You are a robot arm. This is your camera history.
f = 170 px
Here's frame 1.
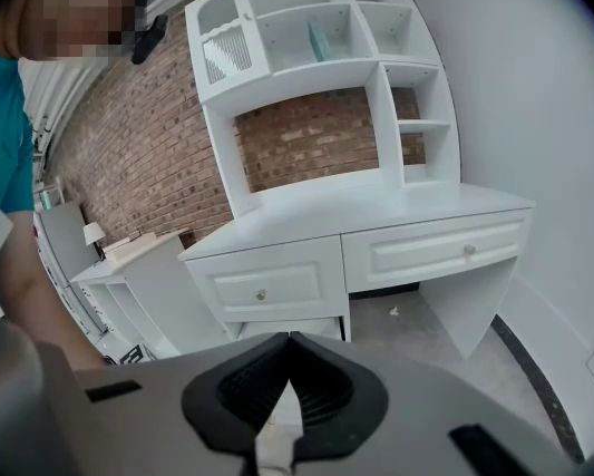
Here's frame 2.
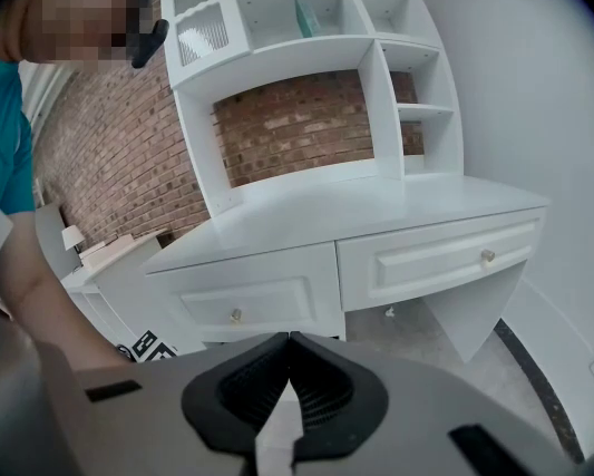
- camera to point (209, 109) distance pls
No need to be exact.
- 27 inches
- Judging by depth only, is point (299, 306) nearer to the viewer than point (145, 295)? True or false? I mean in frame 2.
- true
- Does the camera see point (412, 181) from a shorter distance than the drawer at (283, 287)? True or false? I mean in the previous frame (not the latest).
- false
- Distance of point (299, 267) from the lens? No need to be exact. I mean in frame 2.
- 10 inches
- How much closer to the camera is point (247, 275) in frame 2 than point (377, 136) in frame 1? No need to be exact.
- 18 inches
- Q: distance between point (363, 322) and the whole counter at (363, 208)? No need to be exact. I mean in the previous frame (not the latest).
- 33 inches
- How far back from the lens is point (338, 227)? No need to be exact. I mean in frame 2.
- 10 inches
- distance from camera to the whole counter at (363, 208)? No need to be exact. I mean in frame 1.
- 16 inches
